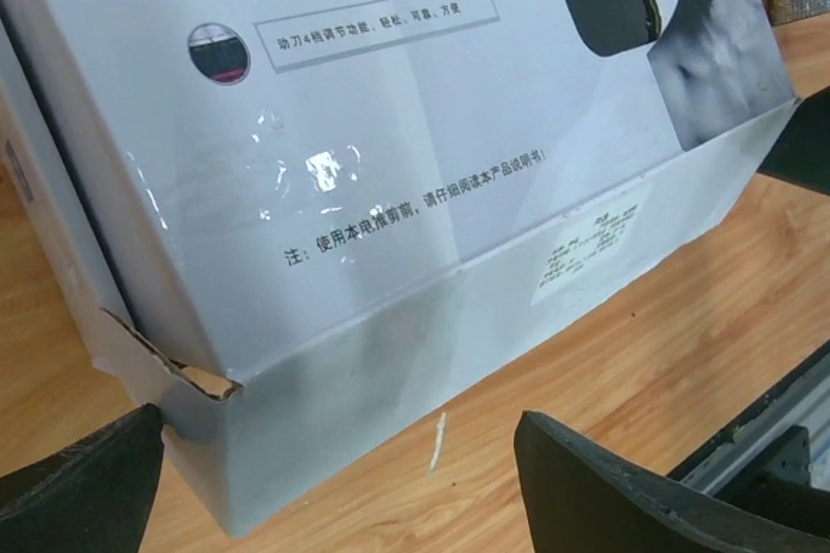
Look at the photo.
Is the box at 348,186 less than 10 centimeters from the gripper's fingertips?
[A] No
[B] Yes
B
